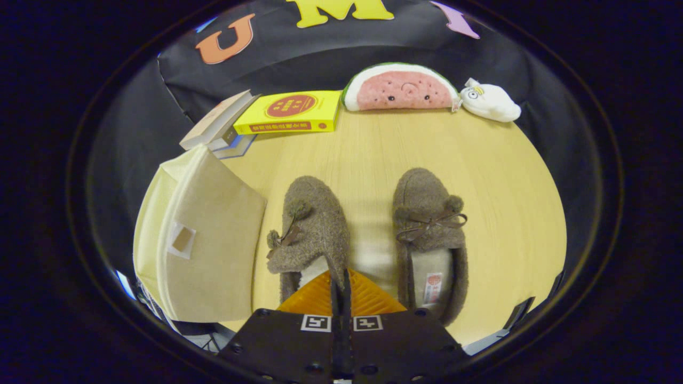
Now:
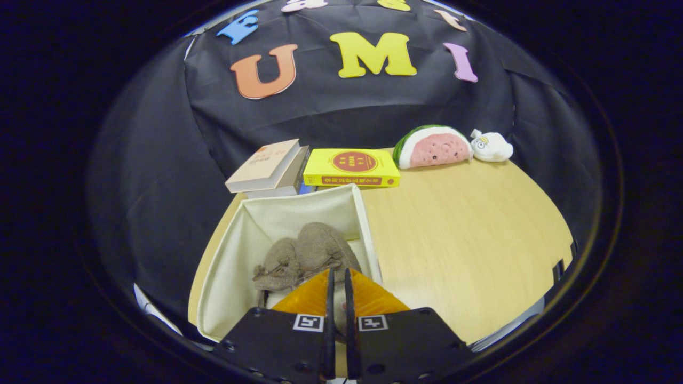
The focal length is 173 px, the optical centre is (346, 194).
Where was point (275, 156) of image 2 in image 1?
[219, 111]
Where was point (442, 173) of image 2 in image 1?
[404, 119]
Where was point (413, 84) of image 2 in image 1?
[389, 28]
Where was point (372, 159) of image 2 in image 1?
[312, 101]
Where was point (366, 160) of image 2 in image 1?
[304, 102]
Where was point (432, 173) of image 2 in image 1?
[391, 118]
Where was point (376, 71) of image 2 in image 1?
[341, 17]
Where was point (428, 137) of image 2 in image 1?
[382, 74]
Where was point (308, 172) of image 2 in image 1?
[239, 122]
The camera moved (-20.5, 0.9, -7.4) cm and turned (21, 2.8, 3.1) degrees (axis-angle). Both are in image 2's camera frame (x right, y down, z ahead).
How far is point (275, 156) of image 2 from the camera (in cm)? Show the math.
Match in image 1: (219, 111)
Lens distortion: too large to triangulate
Depth by eye ~ 49.4 cm
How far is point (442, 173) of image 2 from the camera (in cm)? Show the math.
Match in image 1: (404, 119)
Lens distortion: too large to triangulate
Depth by eye ~ 51.1 cm
